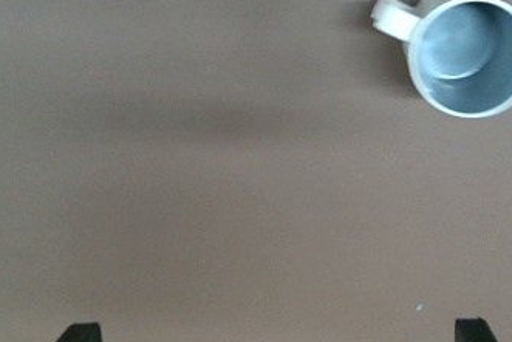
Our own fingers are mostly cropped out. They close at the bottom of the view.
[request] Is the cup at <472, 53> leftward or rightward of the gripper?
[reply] right
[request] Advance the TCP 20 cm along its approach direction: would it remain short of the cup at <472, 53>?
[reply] yes
